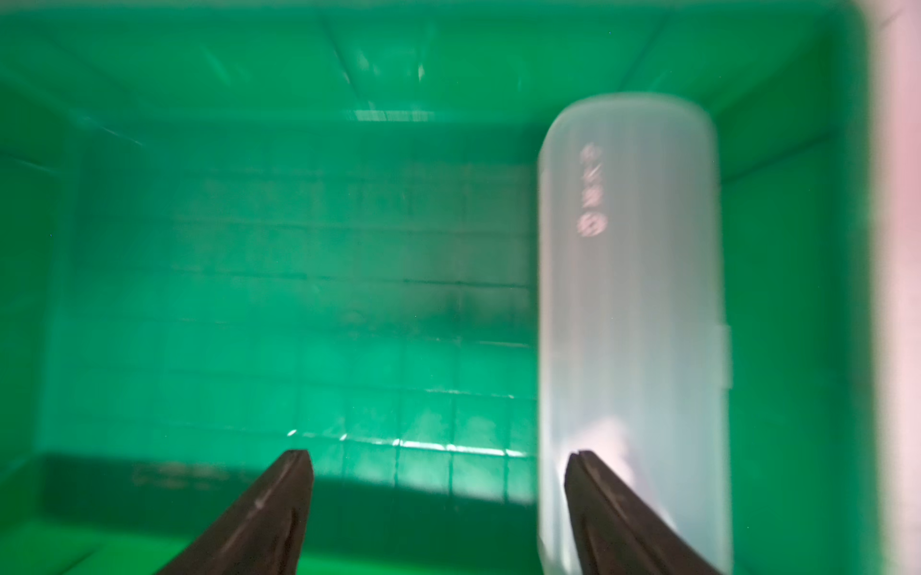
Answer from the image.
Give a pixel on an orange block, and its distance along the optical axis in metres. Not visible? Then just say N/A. N/A
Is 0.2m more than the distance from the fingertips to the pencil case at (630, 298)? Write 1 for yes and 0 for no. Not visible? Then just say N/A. 1
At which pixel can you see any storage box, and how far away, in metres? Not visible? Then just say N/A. (249, 99), 0.17m
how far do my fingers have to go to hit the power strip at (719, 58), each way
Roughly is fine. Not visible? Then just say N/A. N/A
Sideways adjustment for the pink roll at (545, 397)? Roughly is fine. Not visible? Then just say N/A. N/A
